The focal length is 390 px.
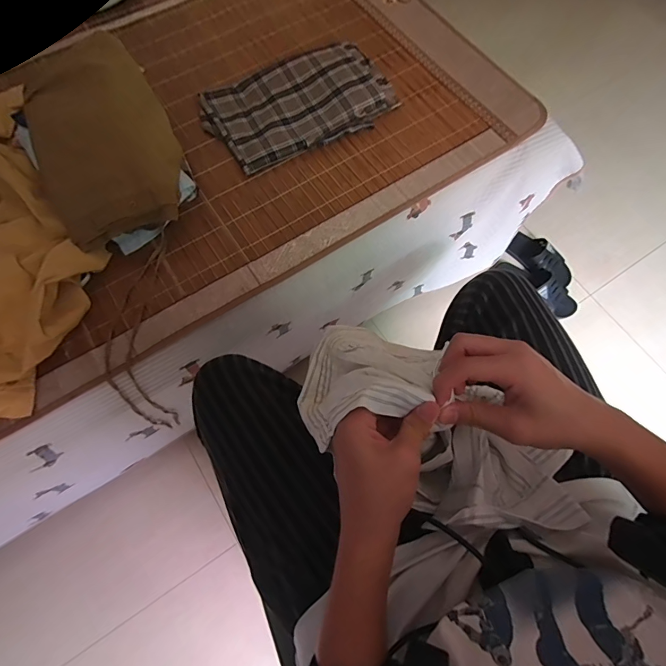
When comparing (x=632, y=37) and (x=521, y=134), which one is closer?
(x=521, y=134)

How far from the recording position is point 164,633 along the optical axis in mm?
888

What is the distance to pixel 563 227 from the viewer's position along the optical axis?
1.248 m

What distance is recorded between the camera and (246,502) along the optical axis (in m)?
0.455

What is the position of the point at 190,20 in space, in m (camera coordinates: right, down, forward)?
(-0.308, -0.676, 0.839)

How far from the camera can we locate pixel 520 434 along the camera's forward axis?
31.9cm

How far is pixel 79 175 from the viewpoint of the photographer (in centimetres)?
57.9

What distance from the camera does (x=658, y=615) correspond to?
11.79 inches

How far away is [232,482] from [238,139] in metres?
0.604

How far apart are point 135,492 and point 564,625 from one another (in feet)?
3.299

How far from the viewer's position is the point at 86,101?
1.916ft

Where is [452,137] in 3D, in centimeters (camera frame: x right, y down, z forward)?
(22.9, -37.4, 74.3)

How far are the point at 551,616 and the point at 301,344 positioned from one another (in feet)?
2.273

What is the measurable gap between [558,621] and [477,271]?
865 millimetres

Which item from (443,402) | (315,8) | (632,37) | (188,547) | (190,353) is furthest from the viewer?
(632,37)

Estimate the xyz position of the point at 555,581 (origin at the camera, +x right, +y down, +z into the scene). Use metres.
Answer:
(0.187, 0.209, 0.326)

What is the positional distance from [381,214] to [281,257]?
19.3 cm

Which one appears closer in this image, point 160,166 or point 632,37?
point 160,166

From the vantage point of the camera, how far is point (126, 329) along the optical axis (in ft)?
2.008

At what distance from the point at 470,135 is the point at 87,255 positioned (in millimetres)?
715

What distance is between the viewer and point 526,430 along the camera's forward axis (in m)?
0.318

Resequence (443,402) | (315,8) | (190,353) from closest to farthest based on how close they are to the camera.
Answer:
(443,402) < (190,353) < (315,8)

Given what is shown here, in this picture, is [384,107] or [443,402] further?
[384,107]
